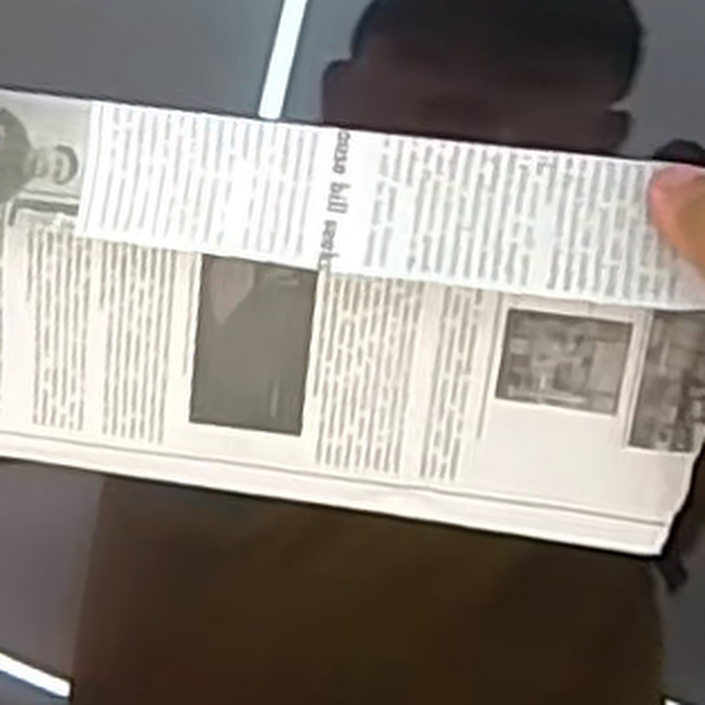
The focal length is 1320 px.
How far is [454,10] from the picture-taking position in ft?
2.40

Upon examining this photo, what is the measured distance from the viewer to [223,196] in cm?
37.9

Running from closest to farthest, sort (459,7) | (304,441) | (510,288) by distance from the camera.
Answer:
(510,288) → (304,441) → (459,7)

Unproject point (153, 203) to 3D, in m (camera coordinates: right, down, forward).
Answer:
(-0.058, -0.043, 0.380)

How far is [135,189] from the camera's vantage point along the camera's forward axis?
0.38 m

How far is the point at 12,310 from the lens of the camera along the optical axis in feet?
1.32

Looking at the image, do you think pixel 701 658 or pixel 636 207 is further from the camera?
pixel 701 658

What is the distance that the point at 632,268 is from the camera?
369 mm

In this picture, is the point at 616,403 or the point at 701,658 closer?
the point at 616,403

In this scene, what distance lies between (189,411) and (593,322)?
12.4 cm

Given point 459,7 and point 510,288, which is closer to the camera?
point 510,288

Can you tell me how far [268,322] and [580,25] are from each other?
0.40 metres

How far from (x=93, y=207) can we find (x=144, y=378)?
0.191 feet

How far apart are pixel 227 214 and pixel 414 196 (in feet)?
0.17

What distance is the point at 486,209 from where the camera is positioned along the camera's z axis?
0.38m

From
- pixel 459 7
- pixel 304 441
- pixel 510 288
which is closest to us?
pixel 510 288

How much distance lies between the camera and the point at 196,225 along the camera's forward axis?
1.245 ft

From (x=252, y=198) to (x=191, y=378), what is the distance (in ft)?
0.20

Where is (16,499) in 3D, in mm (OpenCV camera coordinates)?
(-365, 160, 1407)

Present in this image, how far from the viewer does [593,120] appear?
0.75m

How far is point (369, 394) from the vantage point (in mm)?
405

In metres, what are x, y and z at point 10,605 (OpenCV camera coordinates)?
(-0.374, 0.277, 1.415)

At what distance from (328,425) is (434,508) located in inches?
1.76
